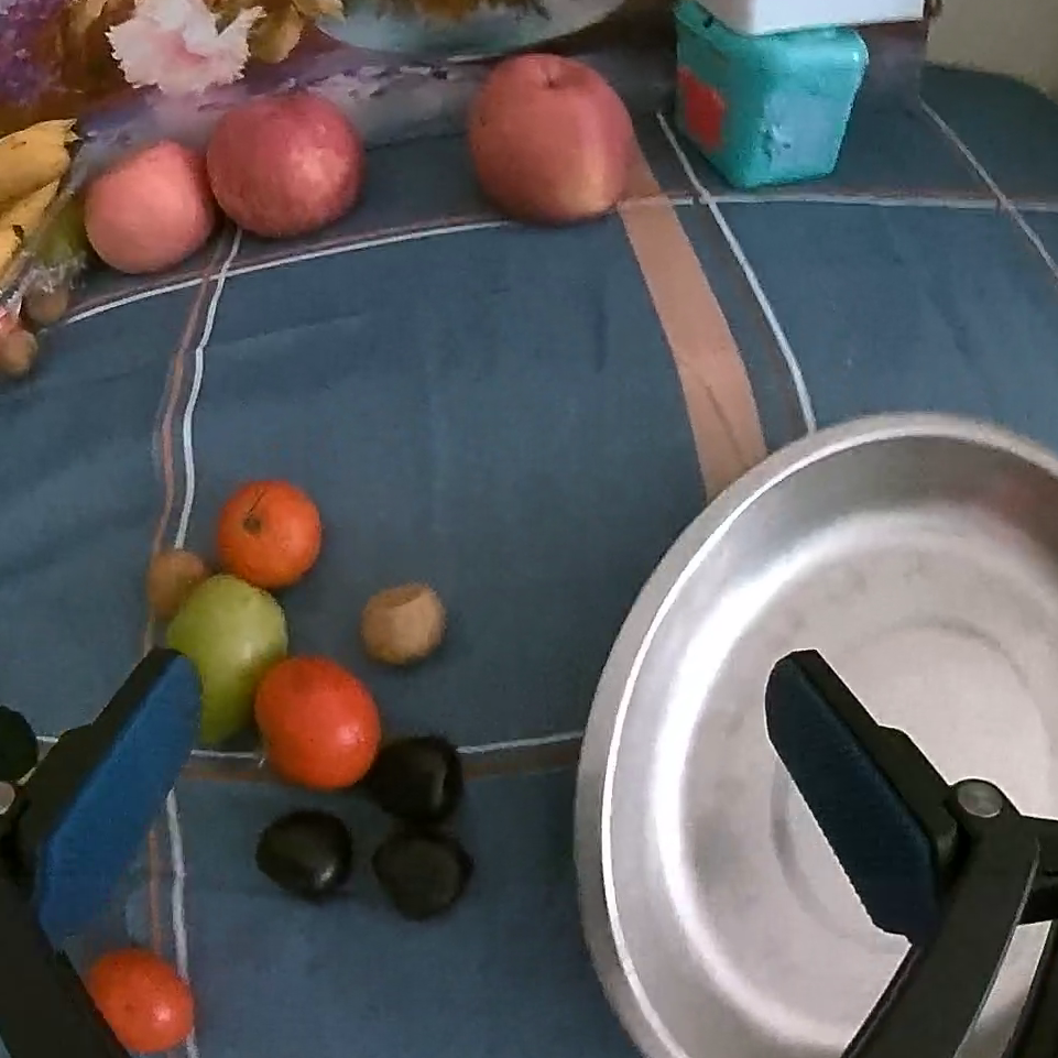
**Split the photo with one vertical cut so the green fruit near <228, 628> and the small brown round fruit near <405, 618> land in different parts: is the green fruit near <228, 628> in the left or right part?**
Left.

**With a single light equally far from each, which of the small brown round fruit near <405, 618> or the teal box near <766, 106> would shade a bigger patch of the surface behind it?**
The teal box.

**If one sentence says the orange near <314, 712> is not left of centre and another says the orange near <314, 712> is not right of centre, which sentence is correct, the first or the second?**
The second.

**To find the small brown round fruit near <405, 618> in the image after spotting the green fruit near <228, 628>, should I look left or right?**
Right.

